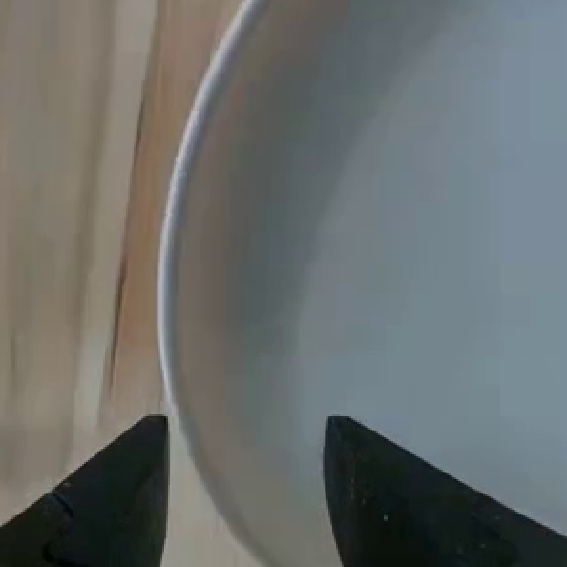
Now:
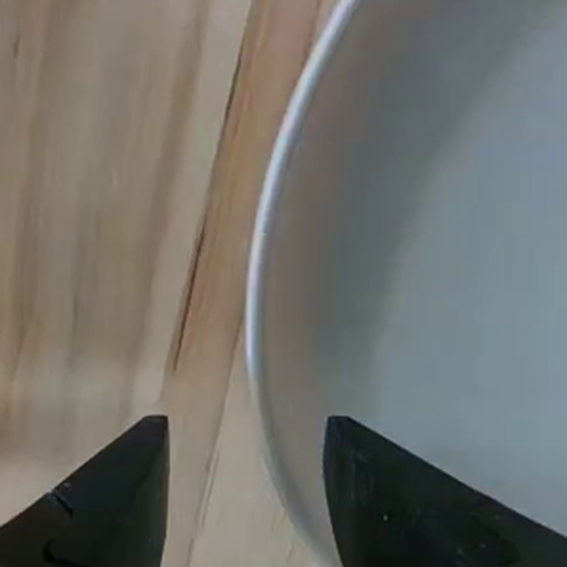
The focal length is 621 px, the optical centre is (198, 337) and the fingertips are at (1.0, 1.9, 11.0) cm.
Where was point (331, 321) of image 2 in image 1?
[244, 323]
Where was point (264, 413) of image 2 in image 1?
[191, 429]
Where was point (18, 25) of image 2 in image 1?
out of view
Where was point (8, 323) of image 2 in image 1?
out of view
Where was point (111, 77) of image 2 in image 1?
[26, 126]
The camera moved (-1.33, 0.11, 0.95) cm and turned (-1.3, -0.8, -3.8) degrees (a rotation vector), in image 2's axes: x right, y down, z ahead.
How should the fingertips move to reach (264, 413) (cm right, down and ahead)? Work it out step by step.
Match in image 1: (191, 429)
Lens distortion: small
Corrected for the turn = (191, 429) rotated by (1.3, 0.8, 3.8) degrees = (194, 414)
Parallax in x = 194 - 264 = -70 px
Pixels from centre = 194 - 198 = -4 px
Depth = (focal length * move right - pixels from centre * move ahead) / parallax = (621 * (-1.33) - (-4) * 0.95) / (-70) = (-825.93 - (-3.8)) / (-70) = -822.13 / (-70) = 11.7 cm
Right of the camera = (x - centre x) * depth / focal length = (264 - 198) * 11.7 / 621 = 1.2 cm
Down from the camera = (y - centre y) * depth / focal length = (413 - 337) * 11.7 / 621 = 1.4 cm
Offset = (right, down, depth) - fingertips = (1.2, 1.4, 11.7) - (1.0, 1.9, 11.0) = (0.2, -0.5, 0.7) cm
Would closing now pinch that exact spot? maybe
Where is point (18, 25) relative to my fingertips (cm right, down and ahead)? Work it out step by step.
Match in image 1: out of view, so can't triangulate
Depth ≈ 10.6 cm
Right of the camera = (x - centre x) * depth / focal length = (18 - 198) * 10.6 / 621 = -3.1 cm
Down from the camera = (y - centre y) * depth / focal length = (25 - 337) * 10.6 / 621 = -5.3 cm
Offset = (right, down, depth) - fingertips = (-3.1, -5.3, 10.6) - (1.0, 1.9, 11.0) = (-4.1, -7.2, -0.4) cm
Would closing now pinch that exact spot? no
